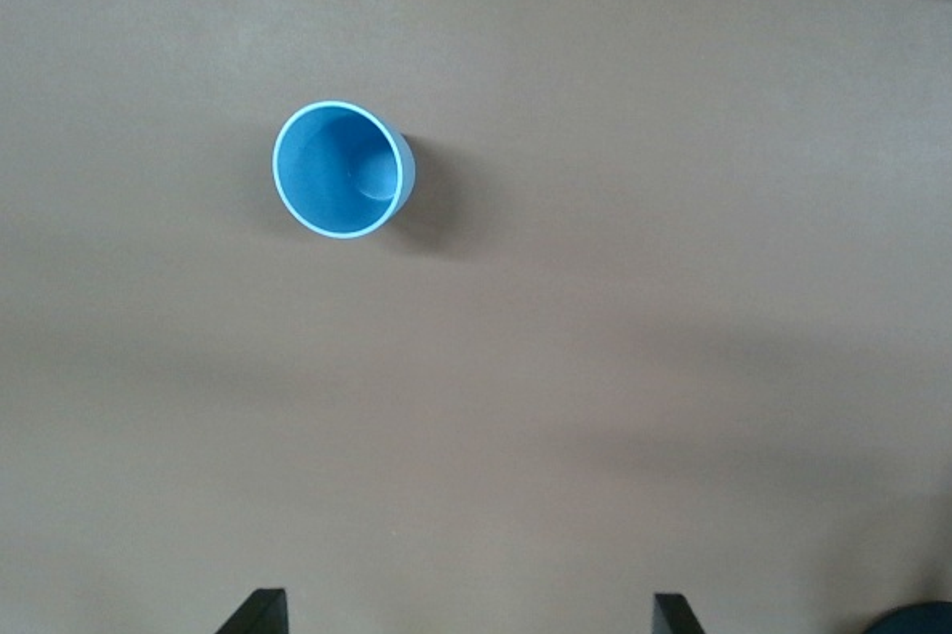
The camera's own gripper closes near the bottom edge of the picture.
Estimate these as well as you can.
the blue cup at pixel (343, 164) sideways correction = 11.5 centimetres left
vertical fingertip jog to the blue cup at pixel (343, 164) in wrist frame = 18.6 centimetres up
